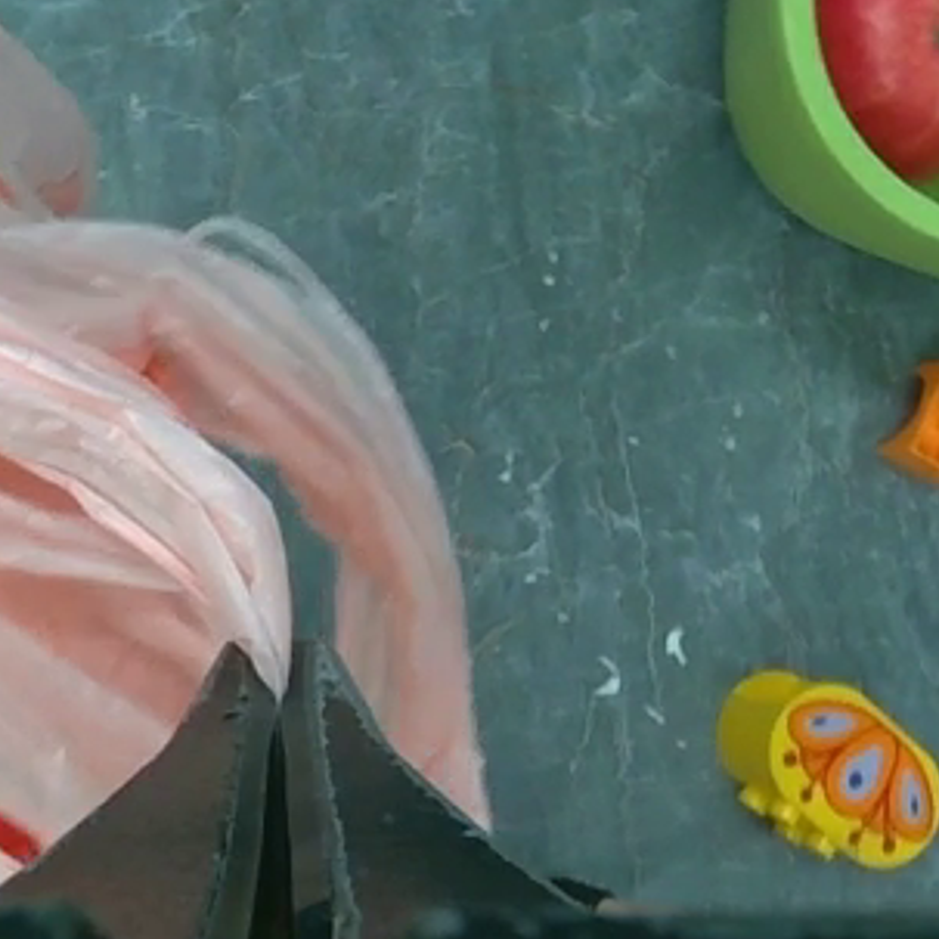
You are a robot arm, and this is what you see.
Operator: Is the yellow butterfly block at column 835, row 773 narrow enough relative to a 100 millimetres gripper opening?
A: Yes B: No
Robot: A
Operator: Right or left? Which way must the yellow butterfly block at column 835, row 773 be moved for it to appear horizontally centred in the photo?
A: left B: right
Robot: A
